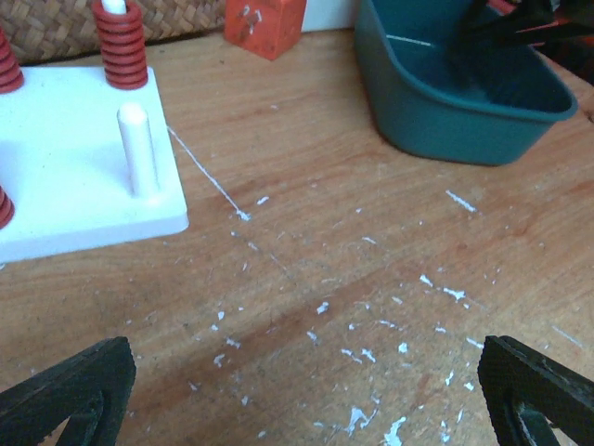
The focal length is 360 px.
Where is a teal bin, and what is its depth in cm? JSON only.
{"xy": [446, 120], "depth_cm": 26.9}
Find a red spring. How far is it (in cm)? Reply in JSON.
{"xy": [121, 32], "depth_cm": 23.5}
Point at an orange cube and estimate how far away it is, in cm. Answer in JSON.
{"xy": [264, 27], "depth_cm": 34.2}
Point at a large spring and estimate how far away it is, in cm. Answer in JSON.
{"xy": [6, 206], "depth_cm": 17.9}
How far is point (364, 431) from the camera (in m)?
0.170
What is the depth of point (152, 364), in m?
0.170
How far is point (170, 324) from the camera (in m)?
0.183
